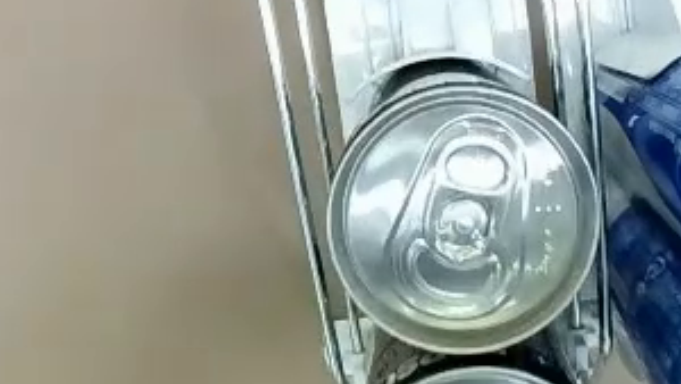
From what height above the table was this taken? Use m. 0.274 m
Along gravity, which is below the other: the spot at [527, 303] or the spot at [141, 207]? the spot at [141, 207]
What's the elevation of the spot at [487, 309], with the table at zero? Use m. 0.124 m
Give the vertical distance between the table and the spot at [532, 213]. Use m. 0.124 m
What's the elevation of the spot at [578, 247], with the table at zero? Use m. 0.124 m
